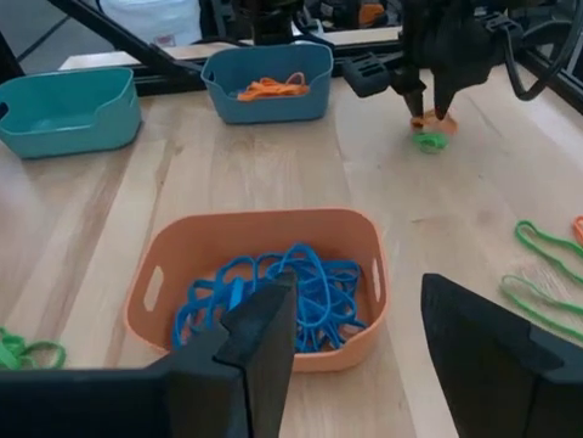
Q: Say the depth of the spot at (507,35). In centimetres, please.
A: around 35.8 centimeters
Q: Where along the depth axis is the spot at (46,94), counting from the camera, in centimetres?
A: around 51.3 centimeters
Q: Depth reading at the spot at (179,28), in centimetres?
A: around 204.8 centimeters
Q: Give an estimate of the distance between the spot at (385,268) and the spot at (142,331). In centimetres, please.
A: around 15.0 centimeters
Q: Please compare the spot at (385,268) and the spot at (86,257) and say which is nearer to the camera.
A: the spot at (385,268)
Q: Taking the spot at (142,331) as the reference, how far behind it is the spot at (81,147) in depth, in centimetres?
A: around 22.5 centimeters
